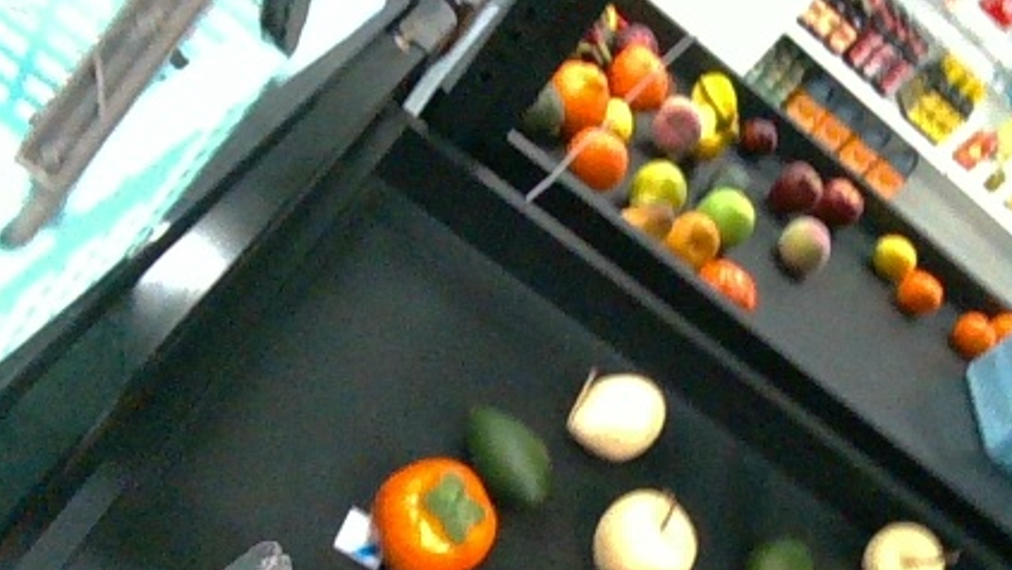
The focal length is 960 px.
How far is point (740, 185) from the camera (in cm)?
141.6
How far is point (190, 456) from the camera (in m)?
0.626
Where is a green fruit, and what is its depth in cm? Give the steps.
Pixel: (513, 461)
Edge pixels: (508, 415), (508, 504)
Apparent size = 504 − 415 = 89 px
Physical size ≈ 7.2 cm
Depth = focal length × physical size / apparent size = 960 × 7.2 / 89 = 77.7 cm
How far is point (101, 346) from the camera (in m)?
0.448
